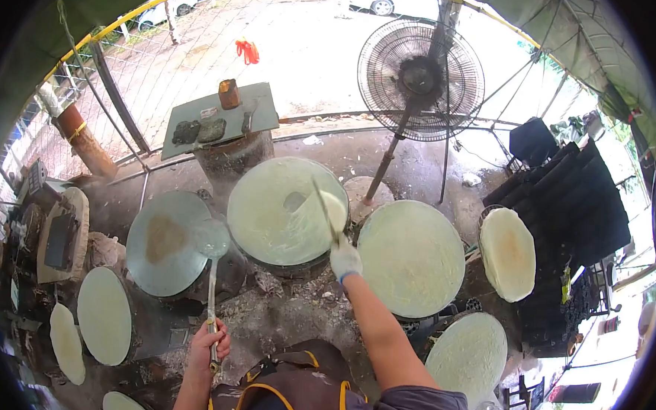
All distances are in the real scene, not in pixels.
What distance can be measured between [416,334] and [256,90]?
118.5 centimetres

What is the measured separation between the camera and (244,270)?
3.504 ft

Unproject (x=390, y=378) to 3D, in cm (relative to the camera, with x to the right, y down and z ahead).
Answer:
(9.9, 26.7, 26.8)

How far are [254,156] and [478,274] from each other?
1097mm

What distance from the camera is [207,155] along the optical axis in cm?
76.0

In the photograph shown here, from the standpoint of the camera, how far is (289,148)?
6.049ft

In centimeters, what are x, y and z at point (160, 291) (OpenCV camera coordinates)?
(-53.5, 27.0, 54.4)

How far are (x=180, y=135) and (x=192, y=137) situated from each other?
2.05 inches

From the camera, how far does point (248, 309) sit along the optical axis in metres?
1.270

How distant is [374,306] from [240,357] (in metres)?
1.205

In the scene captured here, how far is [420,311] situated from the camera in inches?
23.59

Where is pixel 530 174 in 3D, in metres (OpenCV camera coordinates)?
(1.648, -0.265, 1.298)

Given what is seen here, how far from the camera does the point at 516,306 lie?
4.077 feet

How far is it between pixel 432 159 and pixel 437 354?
1.867m

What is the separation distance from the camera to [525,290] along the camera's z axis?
632 millimetres

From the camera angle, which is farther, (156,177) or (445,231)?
(156,177)

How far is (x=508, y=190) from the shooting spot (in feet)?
4.642

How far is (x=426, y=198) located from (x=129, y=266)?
2.007 meters

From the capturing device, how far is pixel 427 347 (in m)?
0.573

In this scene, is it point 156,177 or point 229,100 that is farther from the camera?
point 156,177
